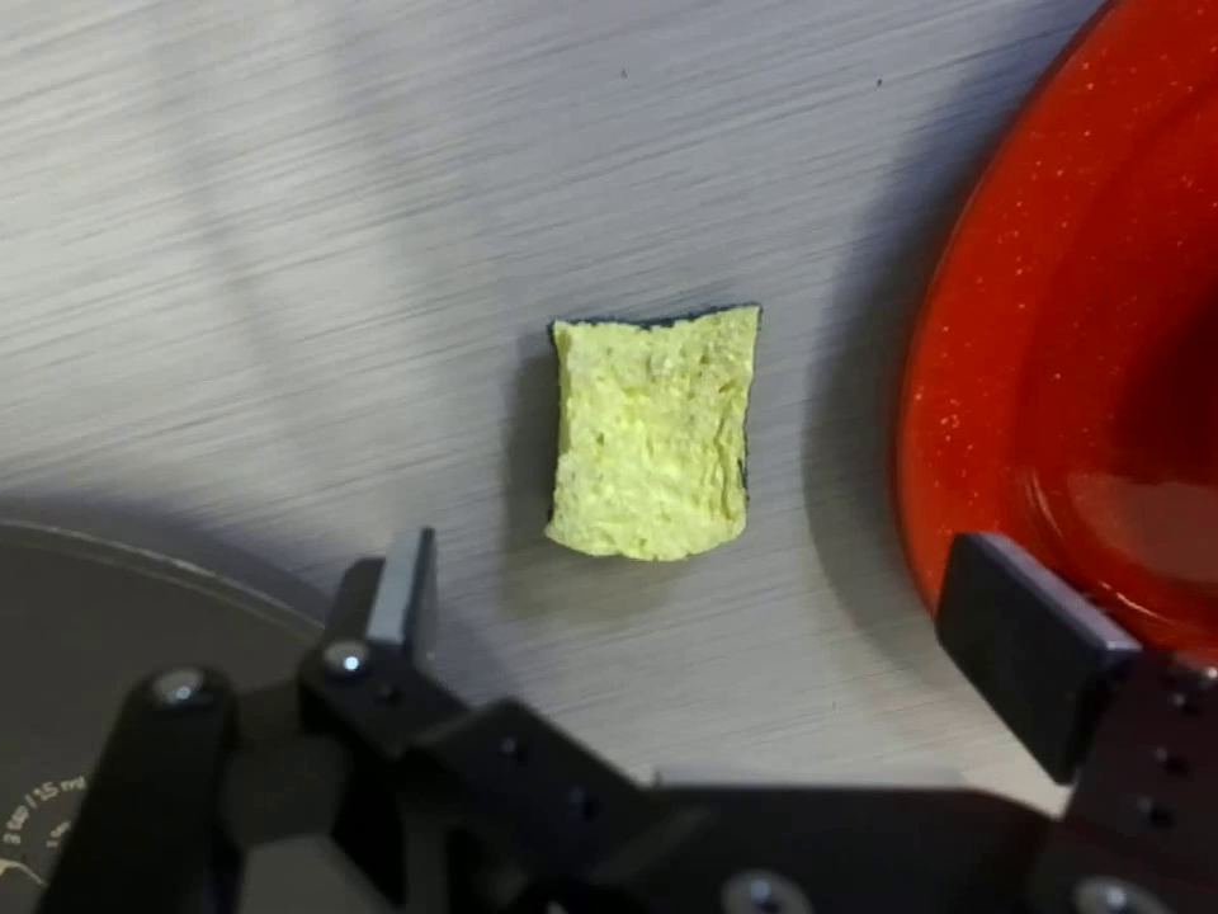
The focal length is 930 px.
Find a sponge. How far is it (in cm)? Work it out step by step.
Pixel: (650, 439)
Opposite edges: (648, 560), (655, 324)
Apparent span = √((655 - 648)² + (560 - 324)²) = 236 px
Actual span ≈ 6.4 cm
Distance from the camera = focal length × actual span / apparent span = 930 × 6.4 / 236 = 25.2 cm
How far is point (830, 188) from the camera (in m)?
0.229
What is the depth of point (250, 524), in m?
0.268
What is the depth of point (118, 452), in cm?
25.7
